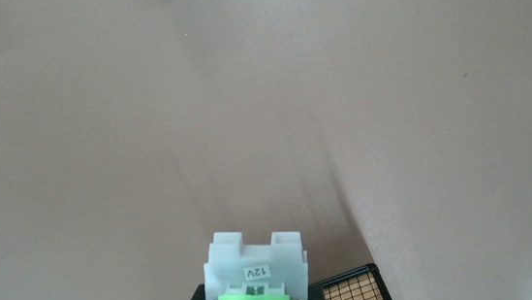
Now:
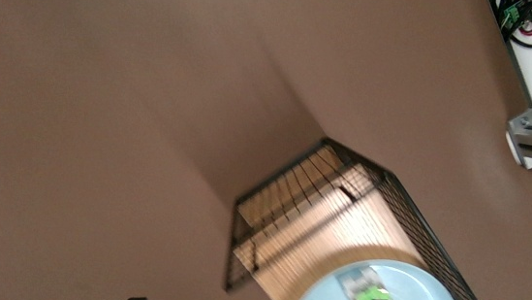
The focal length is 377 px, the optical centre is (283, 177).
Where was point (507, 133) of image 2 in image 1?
out of view
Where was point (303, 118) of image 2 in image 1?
[353, 238]
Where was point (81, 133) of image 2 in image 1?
[116, 203]
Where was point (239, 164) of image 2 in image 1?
hidden
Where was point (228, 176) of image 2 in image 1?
hidden
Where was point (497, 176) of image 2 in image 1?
out of view
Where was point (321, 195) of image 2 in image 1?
out of view
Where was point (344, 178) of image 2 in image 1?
out of view
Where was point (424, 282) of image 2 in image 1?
out of view
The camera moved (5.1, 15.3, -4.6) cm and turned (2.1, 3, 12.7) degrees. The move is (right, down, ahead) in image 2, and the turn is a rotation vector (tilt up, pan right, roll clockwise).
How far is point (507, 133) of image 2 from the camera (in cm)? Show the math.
Same point in image 1: out of view, so can't triangulate
Depth by eye: about 53.6 cm
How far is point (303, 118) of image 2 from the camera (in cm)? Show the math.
Same point in image 1: (353, 238)
Lens distortion: small
Without the rotation = (353, 238) rotated by (-2.1, -3, -12.7) degrees = (346, 237)
Parallax in y = 237 - 118 = 119 px
Pixels from centre = 237 - 177 = 60 px
Depth = (focal length * move down - pixels from centre * move ahead) / parallax = (377 * 15.3 - 60 * (-4.6)) / 119 = (5768.1 - (-276)) / 119 = 6044.1 / 119 = 50.8 cm
